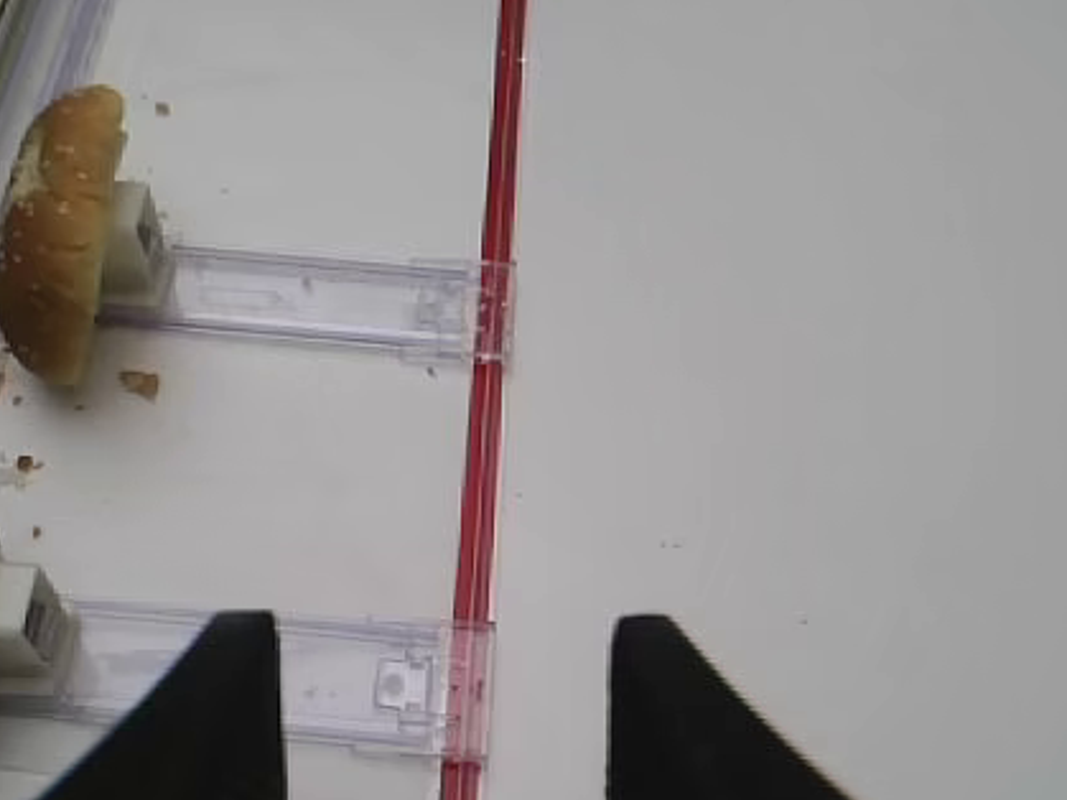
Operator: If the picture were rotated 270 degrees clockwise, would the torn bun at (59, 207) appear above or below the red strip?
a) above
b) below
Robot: b
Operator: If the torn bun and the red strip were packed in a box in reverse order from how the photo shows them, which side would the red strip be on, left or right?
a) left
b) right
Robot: a
